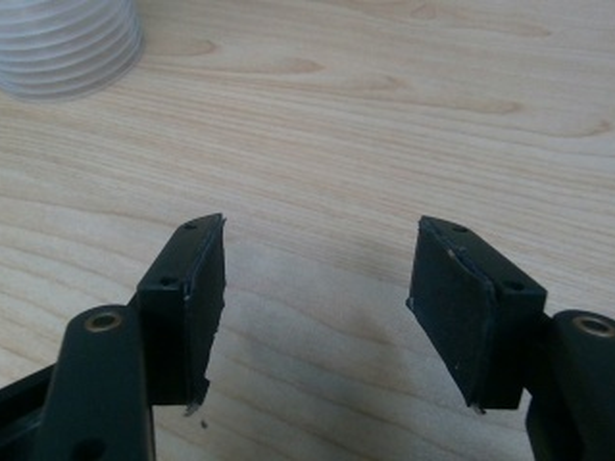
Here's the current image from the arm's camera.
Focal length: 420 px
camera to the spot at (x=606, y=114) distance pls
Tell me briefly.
17.4 centimetres, roughly.
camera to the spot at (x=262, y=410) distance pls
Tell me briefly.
10.7 centimetres, roughly.
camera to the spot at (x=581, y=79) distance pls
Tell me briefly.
18.6 centimetres, roughly.
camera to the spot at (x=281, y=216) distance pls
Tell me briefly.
14.0 centimetres, roughly.
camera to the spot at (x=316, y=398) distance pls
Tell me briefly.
10.9 centimetres, roughly.
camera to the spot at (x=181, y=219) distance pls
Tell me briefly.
13.7 centimetres, roughly.
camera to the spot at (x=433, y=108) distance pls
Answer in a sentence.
It's about 17.2 centimetres away.
